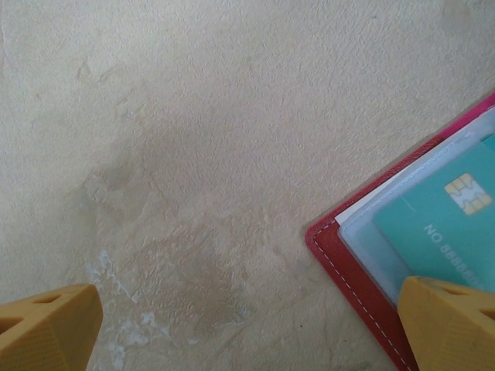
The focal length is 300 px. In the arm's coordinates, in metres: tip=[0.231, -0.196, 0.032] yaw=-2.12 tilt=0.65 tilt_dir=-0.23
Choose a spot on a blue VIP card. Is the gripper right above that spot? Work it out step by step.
Blue VIP card: pixel (438, 224)
Where the gripper would land: (258, 283)
Error right in the picture ≈ 0.058 m
Error up in the picture ≈ 0.022 m
Picture right, in the arm's axes = (cos(yaw), sin(yaw)) = (cos(-2.12), sin(-2.12)) = (-0.522, -0.853)
Picture up, in the arm's axes = (-sin(yaw), cos(yaw)) = (0.853, -0.522)
Move = error right · picture right + error up · picture up = 0.058 · (-0.522, -0.853) + 0.022 · (0.853, -0.522) = (-0.012, -0.061) m
New position = tip + move = (0.231, -0.196) + (-0.012, -0.061) = (0.219, -0.257) m
Distance to move = √((-0.012)² + (-0.061)²) = 0.062 m
Lined up (within 0.02 m)? 0.062 ≥ 0.02, so no
